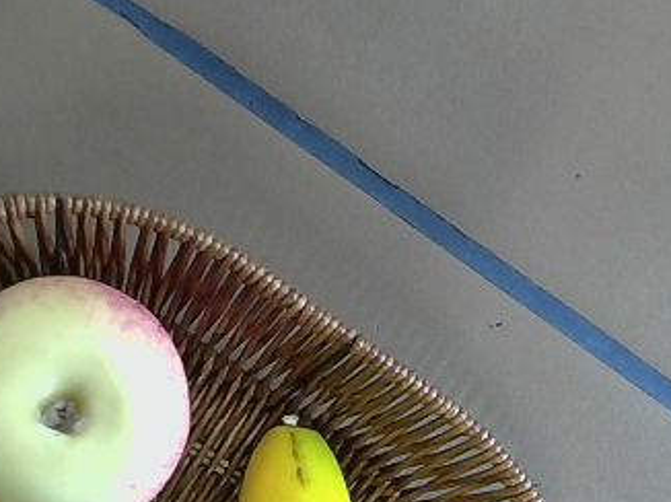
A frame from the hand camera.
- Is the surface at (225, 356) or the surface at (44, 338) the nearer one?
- The surface at (44, 338) is closer to the camera.
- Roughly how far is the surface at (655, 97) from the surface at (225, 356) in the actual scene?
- That's roughly 20.2 centimeters.
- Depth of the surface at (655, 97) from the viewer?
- Roughly 39.7 centimeters from the viewpoint.
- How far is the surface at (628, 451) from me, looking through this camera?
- 39.1 centimeters from the camera.
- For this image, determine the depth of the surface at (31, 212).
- It's about 30.1 centimeters away.
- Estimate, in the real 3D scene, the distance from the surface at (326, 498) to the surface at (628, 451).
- Looks like 14.3 centimeters.
